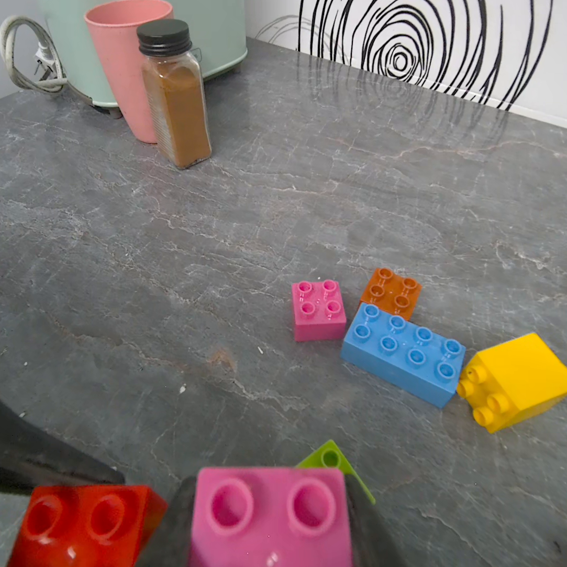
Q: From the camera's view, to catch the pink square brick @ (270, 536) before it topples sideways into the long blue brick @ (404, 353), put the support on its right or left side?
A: right
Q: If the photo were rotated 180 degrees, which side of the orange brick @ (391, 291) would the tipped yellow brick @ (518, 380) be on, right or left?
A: left
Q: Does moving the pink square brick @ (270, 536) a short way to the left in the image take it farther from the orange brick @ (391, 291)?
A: yes
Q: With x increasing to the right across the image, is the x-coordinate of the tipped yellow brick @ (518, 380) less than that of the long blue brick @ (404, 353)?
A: no
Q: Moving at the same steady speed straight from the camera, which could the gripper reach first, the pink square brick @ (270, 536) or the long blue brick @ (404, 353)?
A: the pink square brick
